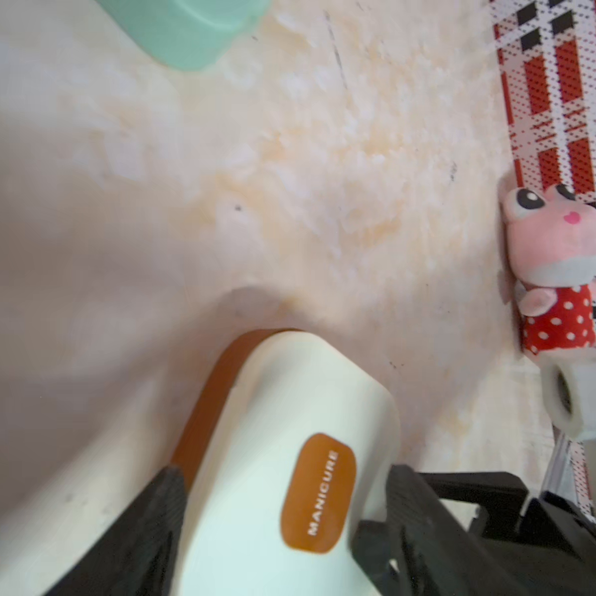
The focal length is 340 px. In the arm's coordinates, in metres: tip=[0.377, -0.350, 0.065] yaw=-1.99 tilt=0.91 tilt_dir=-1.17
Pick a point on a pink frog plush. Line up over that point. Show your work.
Pink frog plush: at (558, 232)
Spot straight below the gripper: (242, 465)
Gap right in the image ≈ 0.359 m
Gap up in the image ≈ 0.143 m
Image right, in the arm's axes = (cos(yaw), sin(yaw)) = (cos(-1.99), sin(-1.99)) = (-0.407, -0.913)
Image up, in the arm's axes = (-sin(yaw), cos(yaw)) = (0.913, -0.407)
Move = gap right × image right + gap up × image up = 0.359 × (-0.407, -0.913) + 0.143 × (0.913, -0.407) = (-0.016, -0.386) m
New position = tip + move = (0.377, -0.350) + (-0.016, -0.386) = (0.361, -0.736) m
Length of the move = √((-0.016)² + (-0.386)²) = 0.386 m
Already lined up (within 0.02 m)? 0.386 ≥ 0.02, so no
